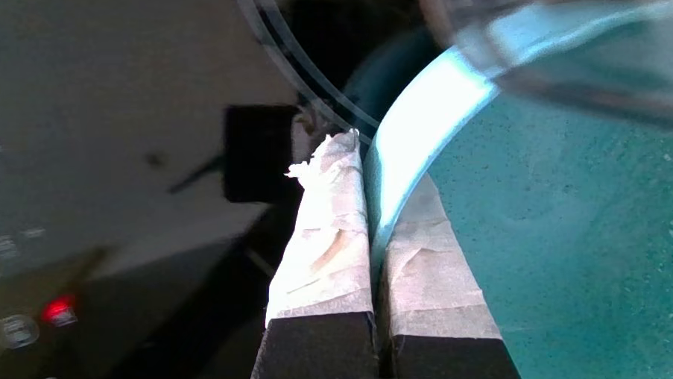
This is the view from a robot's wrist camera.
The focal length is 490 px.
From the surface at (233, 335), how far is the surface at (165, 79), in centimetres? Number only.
10.6
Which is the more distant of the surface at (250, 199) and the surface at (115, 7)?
surface at (250, 199)
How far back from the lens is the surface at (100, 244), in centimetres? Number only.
17.5
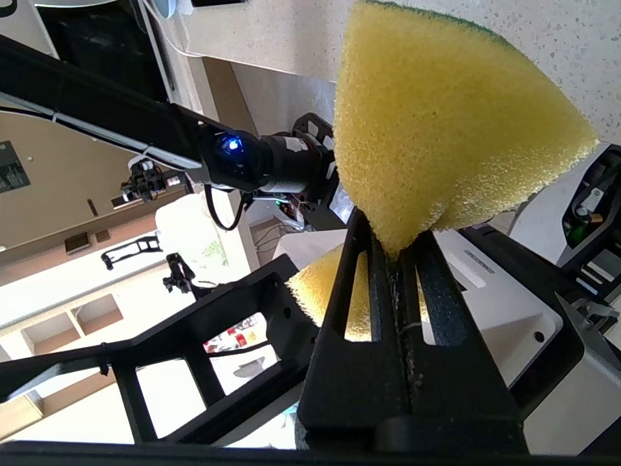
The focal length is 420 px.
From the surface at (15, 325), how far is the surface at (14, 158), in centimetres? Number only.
118.8
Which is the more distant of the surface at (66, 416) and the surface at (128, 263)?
surface at (66, 416)
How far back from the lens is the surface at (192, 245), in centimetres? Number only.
182.1
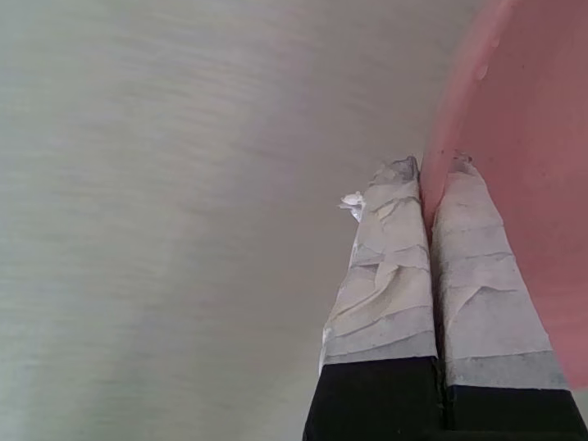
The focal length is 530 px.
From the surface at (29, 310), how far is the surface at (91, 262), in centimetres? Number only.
3.3
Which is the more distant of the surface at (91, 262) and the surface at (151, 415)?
surface at (151, 415)
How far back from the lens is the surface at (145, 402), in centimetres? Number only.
27.9
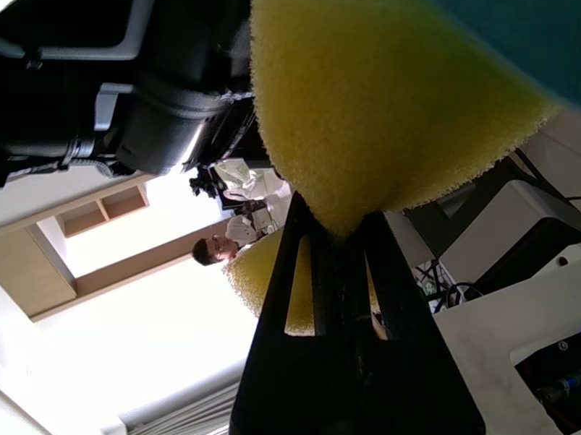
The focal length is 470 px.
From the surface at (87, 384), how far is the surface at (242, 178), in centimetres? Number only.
339.6
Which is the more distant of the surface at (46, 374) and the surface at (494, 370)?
surface at (46, 374)
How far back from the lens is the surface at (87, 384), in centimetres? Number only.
425.3
